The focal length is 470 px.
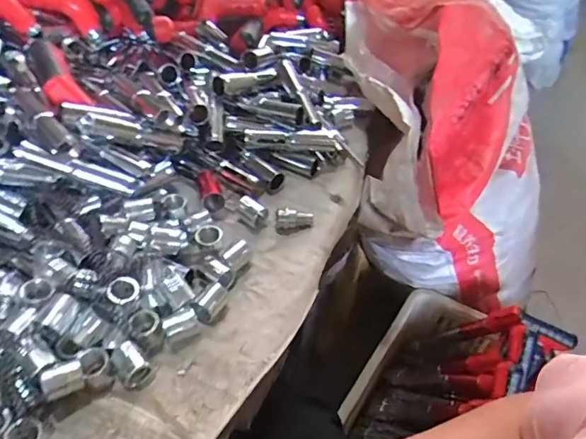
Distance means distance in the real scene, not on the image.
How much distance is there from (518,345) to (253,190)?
0.492 meters

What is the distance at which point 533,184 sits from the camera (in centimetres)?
84.3

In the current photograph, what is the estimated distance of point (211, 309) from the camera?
49.0 cm

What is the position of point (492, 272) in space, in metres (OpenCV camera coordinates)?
(0.373, 0.099, 0.888)

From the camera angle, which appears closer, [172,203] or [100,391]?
[100,391]

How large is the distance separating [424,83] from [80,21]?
65.8 cm

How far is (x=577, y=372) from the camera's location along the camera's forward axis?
1.199 feet

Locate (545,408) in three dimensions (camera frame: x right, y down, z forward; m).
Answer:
(0.193, 0.144, 0.362)

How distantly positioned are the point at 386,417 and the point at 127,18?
2.736ft

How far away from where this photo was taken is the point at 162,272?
50.1 centimetres

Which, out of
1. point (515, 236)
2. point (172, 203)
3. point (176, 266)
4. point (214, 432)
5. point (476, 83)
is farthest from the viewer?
point (515, 236)

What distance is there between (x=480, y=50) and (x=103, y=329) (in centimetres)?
56.7

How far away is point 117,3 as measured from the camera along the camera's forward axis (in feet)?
2.505

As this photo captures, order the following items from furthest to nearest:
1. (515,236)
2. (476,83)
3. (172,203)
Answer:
(515,236), (476,83), (172,203)

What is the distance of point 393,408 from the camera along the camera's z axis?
0.883 m

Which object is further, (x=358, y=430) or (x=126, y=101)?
(x=358, y=430)

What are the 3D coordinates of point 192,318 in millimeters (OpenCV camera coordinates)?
(-102, 101, 480)

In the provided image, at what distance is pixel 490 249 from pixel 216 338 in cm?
55.7

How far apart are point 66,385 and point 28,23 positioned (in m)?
0.540

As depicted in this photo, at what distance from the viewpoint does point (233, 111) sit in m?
0.680

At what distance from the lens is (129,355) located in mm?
448

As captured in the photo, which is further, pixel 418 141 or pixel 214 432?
pixel 418 141

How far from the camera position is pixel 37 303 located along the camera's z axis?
45.2cm
